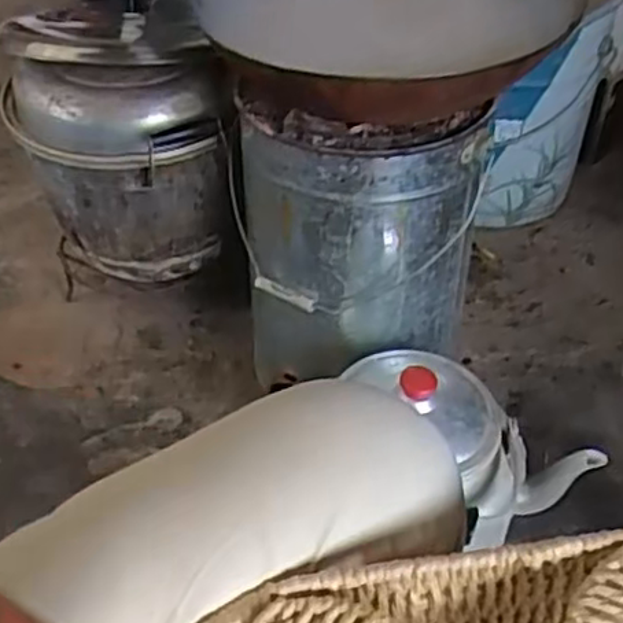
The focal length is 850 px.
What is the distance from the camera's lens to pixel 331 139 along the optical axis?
0.76m

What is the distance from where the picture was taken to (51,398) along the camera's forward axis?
40.10 inches

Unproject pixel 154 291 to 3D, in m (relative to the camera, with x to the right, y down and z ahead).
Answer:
(-0.206, -0.026, 1.112)

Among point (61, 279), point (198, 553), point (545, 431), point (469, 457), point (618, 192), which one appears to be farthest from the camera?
point (618, 192)

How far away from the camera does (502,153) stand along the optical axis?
1.18 metres

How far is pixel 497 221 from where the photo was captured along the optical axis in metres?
1.25

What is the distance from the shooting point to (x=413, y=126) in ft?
2.56

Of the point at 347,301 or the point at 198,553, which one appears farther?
the point at 347,301

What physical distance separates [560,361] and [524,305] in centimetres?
10.2

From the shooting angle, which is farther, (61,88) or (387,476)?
(61,88)

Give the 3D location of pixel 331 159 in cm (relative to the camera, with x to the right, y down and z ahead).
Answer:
(1.8, -13.5, 75.5)

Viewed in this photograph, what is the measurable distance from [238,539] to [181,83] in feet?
2.23

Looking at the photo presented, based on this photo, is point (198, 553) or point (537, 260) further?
point (537, 260)

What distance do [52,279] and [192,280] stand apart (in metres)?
0.23

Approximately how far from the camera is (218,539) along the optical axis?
34.8 centimetres

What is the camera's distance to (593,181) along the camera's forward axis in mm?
1337

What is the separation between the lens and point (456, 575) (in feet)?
1.12

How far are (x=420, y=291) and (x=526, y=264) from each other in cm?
40.4

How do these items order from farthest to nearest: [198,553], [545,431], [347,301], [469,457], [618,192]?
1. [618,192]
2. [545,431]
3. [347,301]
4. [469,457]
5. [198,553]

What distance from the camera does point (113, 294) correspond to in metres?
1.14

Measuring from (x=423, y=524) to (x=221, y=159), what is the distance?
641 millimetres

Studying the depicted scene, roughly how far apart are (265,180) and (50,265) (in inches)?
19.17

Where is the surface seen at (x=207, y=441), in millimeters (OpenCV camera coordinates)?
(-47, 58, 385)
